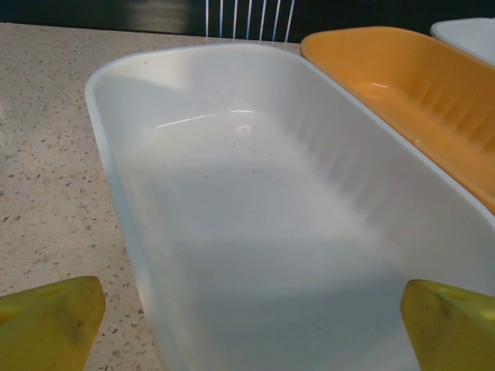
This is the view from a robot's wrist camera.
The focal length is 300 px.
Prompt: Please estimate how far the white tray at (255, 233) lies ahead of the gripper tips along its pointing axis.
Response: 95 millimeters

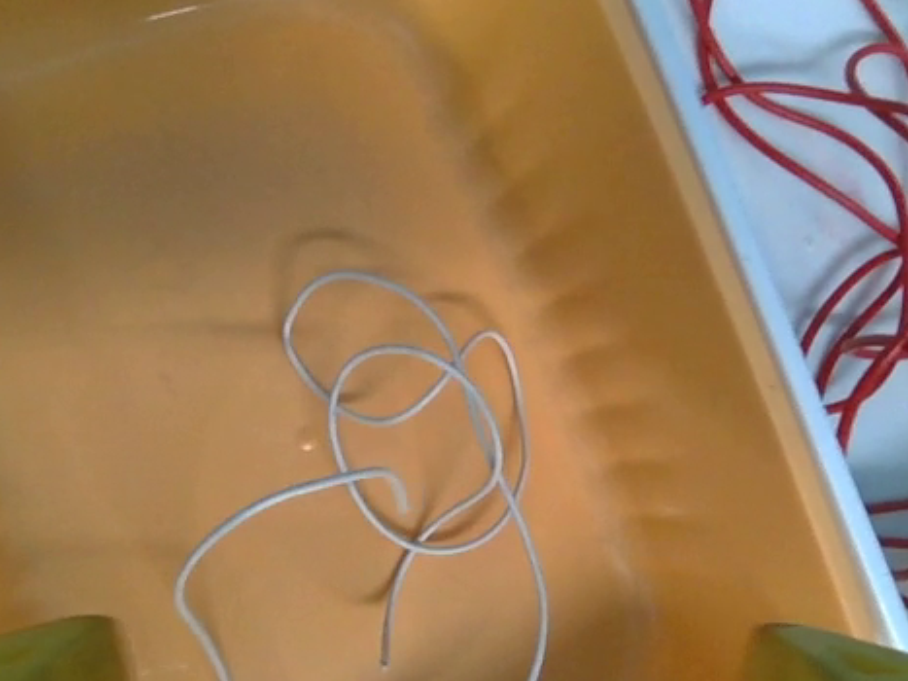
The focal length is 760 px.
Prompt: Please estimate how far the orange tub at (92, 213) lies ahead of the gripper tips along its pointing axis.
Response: 103 millimeters

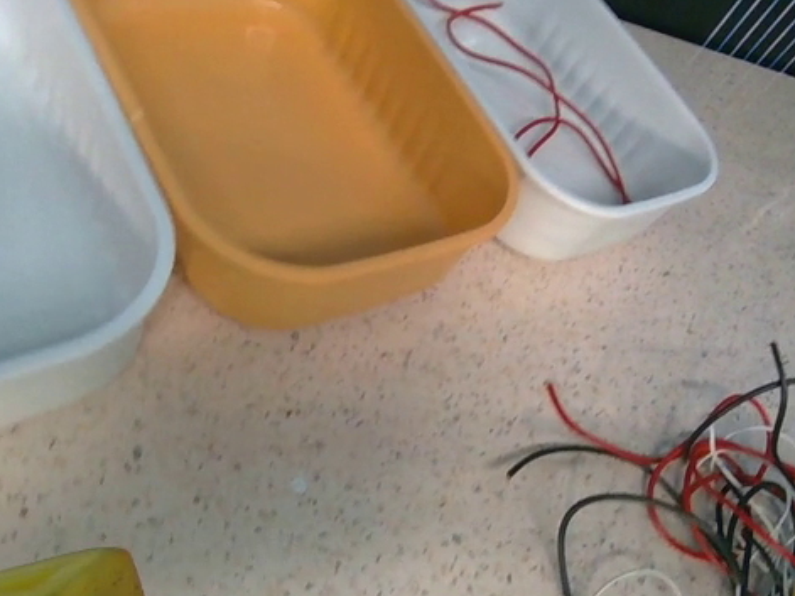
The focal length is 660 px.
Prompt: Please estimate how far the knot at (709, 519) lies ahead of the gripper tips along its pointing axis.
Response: 205 millimeters

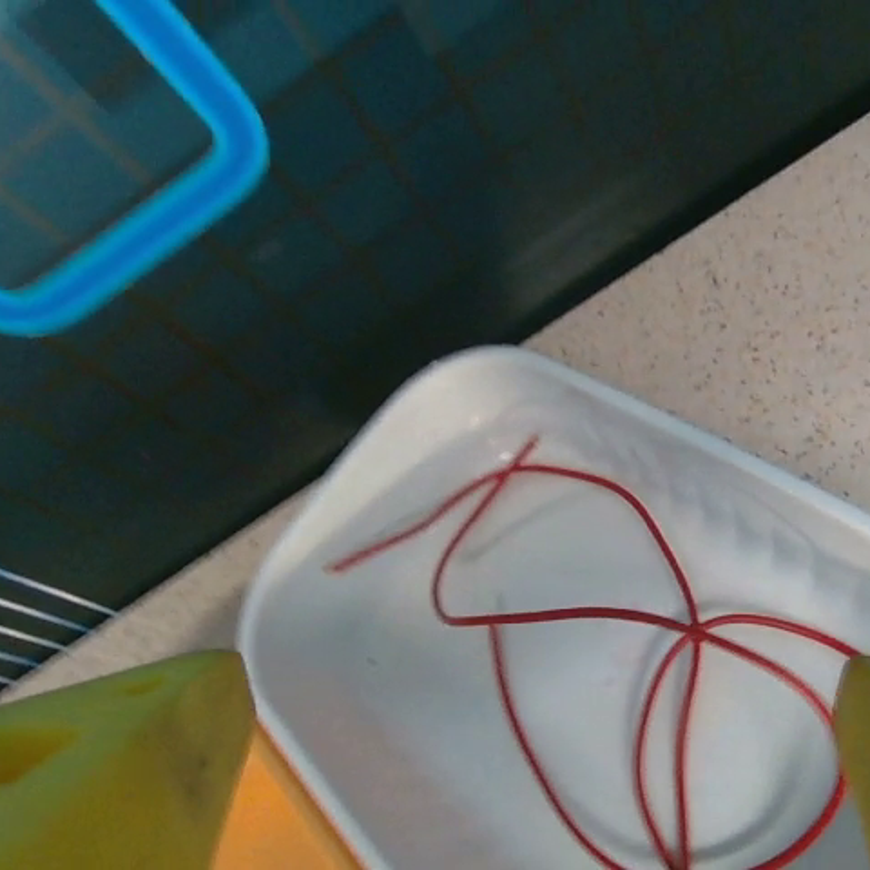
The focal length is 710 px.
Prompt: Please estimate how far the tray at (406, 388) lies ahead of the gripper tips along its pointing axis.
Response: 197 millimeters

